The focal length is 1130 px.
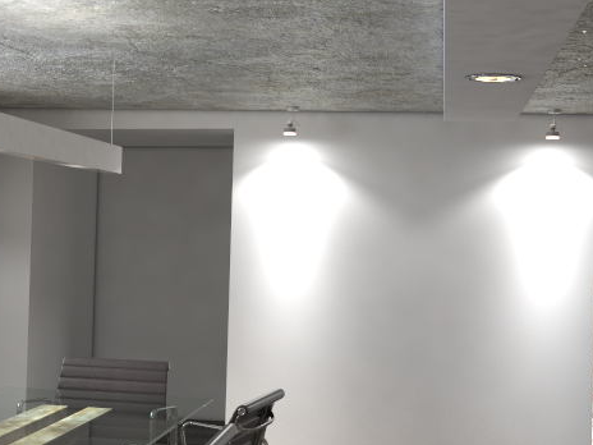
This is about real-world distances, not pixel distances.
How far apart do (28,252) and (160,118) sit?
3.94 ft

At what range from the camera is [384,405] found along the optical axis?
6841 millimetres

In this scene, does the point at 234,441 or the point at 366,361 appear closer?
the point at 234,441

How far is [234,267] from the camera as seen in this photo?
6972mm

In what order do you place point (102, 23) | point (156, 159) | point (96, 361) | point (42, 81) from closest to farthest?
point (102, 23)
point (96, 361)
point (42, 81)
point (156, 159)

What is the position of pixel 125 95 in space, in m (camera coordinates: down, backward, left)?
(-0.72, -6.36, 0.96)

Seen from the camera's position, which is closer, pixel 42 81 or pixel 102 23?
pixel 102 23

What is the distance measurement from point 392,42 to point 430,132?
2.46m

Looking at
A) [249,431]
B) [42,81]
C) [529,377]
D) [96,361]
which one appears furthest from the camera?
[529,377]

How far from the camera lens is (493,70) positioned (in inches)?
164

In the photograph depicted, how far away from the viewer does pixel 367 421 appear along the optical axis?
685cm

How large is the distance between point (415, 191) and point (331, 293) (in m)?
0.80

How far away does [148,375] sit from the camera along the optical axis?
15.7 feet

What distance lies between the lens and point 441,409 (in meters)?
6.80

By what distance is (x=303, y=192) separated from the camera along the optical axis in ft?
22.7

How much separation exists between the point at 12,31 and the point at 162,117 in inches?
106

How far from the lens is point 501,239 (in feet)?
22.2

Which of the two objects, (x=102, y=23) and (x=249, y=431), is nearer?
(x=249, y=431)

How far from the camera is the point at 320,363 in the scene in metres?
6.89

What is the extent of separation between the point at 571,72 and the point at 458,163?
5.83 ft

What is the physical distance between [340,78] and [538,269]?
2001 mm

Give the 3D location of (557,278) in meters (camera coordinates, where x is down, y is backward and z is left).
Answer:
(0.33, -6.72, -1.53)

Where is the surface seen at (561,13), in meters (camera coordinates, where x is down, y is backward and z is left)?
(-0.56, -3.09, -0.71)
